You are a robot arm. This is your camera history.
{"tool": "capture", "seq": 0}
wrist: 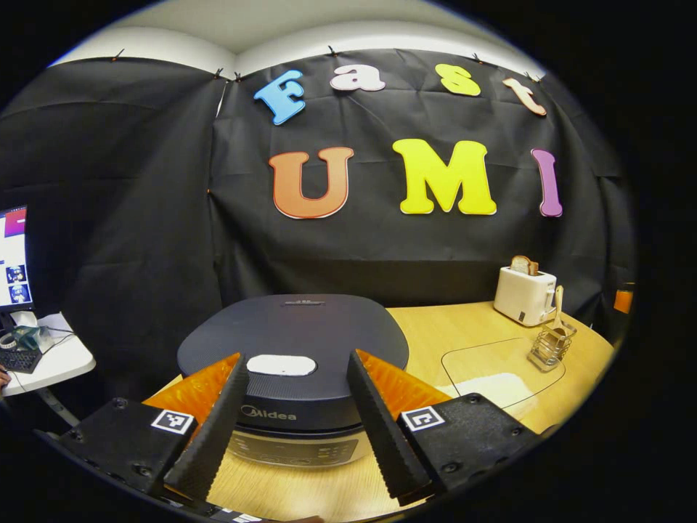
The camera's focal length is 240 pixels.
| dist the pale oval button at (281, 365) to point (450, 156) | 32 inches. |
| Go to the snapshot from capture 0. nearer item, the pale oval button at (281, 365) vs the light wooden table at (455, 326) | The pale oval button. |
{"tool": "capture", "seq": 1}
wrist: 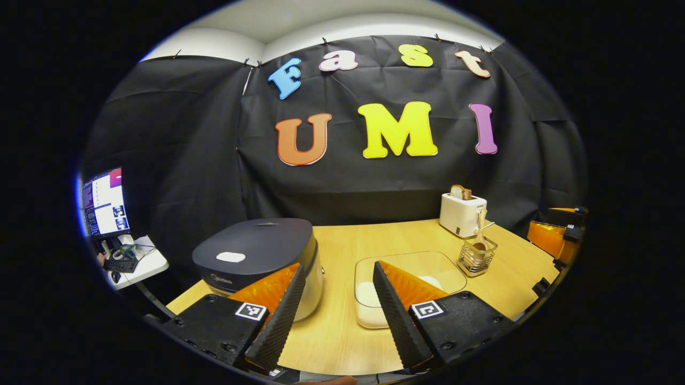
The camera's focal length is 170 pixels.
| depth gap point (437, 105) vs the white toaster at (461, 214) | 3 inches. |
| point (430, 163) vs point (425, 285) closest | Point (425, 285). |
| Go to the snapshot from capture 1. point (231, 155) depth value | 33 inches. |
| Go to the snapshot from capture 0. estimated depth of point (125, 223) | 19 inches. |
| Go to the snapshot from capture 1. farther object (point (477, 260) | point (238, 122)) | Point (238, 122). |
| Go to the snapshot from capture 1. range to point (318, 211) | 33 inches. |
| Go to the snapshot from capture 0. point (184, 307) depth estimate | 28 inches. |
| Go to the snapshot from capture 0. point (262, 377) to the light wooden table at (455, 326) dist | 23 inches. |
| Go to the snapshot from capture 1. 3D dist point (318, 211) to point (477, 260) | 29 inches. |
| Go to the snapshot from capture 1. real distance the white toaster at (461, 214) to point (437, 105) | 22 inches. |
